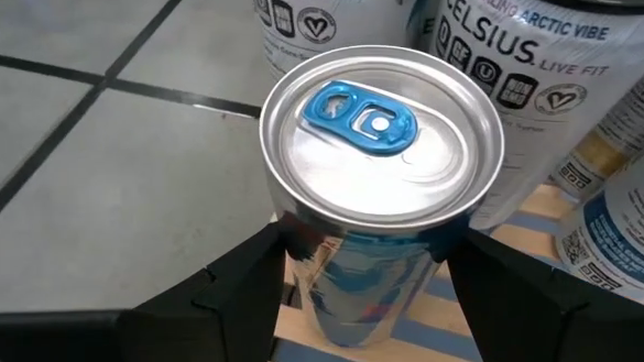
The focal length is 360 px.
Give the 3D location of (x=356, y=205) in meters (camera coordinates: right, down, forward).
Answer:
(0.008, 0.005, 0.080)

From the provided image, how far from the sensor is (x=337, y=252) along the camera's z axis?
0.09 metres

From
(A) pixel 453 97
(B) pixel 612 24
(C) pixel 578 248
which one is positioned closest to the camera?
(B) pixel 612 24

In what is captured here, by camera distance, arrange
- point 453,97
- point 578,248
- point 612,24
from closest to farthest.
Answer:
point 612,24, point 453,97, point 578,248

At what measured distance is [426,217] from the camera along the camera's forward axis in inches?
3.17

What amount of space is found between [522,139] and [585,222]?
0.11 m

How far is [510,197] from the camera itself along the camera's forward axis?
128 millimetres

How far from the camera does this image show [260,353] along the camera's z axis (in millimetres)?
79

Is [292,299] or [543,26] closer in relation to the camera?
[543,26]

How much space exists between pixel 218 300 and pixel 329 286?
0.05 metres

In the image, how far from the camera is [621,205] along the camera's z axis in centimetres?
14.5

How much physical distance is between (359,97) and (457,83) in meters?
0.03

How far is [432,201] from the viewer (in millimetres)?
81

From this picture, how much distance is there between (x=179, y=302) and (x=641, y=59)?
105 millimetres

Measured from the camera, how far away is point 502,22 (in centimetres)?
7.4

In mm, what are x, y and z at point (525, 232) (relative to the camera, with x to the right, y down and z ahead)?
(119, 30, 203)

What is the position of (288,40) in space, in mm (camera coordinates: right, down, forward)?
(-9, -40, 102)

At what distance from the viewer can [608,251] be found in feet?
0.51

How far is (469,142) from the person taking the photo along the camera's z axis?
3.43 inches

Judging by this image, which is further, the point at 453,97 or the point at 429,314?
the point at 429,314

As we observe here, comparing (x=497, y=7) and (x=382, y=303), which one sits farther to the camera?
(x=382, y=303)

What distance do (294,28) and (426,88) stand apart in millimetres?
40
